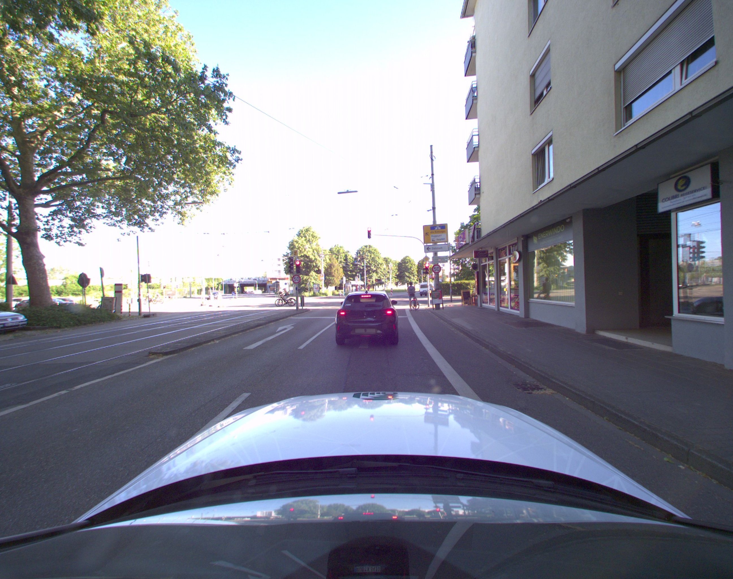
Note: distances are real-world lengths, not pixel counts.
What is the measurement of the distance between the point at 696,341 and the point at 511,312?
7573 millimetres

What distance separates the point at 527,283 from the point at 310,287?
52787mm

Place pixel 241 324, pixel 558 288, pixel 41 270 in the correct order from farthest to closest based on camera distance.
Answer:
1. pixel 41 270
2. pixel 241 324
3. pixel 558 288

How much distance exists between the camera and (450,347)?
22.7 ft

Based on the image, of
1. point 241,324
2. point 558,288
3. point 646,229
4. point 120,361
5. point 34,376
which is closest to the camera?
point 34,376

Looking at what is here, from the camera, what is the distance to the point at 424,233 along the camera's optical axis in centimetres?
1760

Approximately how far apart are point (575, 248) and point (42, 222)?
1120 inches

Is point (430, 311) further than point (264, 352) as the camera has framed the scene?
Yes

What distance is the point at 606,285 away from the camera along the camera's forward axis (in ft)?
22.9

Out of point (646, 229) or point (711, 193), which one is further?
point (646, 229)

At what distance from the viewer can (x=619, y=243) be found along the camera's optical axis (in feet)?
22.8

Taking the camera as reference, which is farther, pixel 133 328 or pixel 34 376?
pixel 133 328

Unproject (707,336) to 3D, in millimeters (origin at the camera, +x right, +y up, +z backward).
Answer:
(5349, -756, -4374)

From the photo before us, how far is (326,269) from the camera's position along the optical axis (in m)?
64.5

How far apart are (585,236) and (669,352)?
10.6 feet

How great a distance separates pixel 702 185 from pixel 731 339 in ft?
7.59

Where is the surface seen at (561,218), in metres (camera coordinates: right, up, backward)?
(5.59, 2.01, -8.08)

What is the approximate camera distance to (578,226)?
23.5 feet

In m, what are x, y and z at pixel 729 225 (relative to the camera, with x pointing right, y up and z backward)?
(5.10, 0.88, -3.91)

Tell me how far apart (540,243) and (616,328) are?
11.9ft

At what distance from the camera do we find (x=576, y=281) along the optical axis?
733 centimetres

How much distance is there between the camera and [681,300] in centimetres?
494

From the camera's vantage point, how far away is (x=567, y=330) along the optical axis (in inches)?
293
